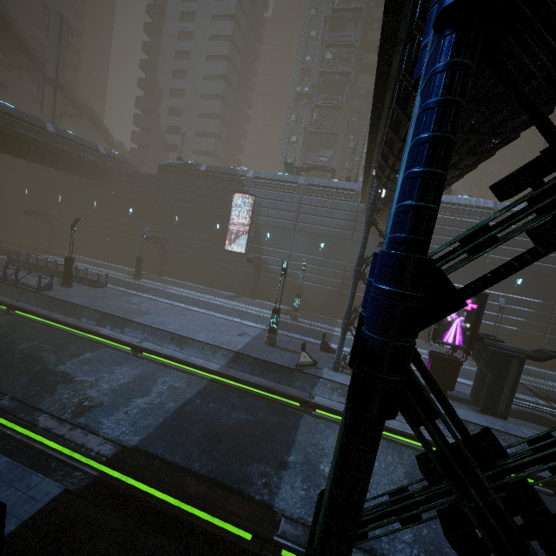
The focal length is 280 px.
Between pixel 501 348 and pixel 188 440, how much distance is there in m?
15.4

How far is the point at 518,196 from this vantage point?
59656 mm

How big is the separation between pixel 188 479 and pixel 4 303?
18777 mm

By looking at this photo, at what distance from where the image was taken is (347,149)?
135 ft

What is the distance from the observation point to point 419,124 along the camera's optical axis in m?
2.13

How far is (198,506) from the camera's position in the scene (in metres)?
7.23

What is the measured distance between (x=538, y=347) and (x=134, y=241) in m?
43.9

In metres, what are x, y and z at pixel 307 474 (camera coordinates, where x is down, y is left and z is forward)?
(6.87, -1.02, 9.71)

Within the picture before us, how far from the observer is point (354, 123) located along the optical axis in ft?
133

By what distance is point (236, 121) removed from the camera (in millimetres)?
51625

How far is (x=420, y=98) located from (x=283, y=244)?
28003mm

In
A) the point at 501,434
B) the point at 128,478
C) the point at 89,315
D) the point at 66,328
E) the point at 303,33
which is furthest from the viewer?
the point at 303,33

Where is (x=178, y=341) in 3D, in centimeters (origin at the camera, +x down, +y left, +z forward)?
(390, 608, 1700)

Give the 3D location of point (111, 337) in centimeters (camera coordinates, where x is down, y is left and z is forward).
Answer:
(342, 957, 1598)

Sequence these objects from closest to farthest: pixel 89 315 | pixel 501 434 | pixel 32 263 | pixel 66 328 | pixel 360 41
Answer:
1. pixel 501 434
2. pixel 66 328
3. pixel 89 315
4. pixel 32 263
5. pixel 360 41

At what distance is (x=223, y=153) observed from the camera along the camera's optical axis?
49625 mm

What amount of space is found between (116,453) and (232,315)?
49.7 feet

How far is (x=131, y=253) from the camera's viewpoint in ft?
116

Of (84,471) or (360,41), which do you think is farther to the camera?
(360,41)

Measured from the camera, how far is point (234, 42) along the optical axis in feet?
151

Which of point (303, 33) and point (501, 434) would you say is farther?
point (303, 33)

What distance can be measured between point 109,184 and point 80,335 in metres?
26.1
